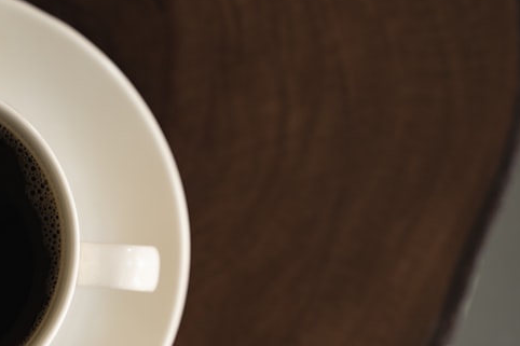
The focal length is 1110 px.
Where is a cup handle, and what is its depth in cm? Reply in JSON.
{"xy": [119, 266], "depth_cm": 26.9}
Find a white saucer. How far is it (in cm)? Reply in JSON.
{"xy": [94, 319], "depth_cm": 31.1}
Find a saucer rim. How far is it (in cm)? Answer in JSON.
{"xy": [155, 150], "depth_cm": 30.4}
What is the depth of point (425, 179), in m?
0.324
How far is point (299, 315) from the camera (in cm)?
32.7
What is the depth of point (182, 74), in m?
0.321
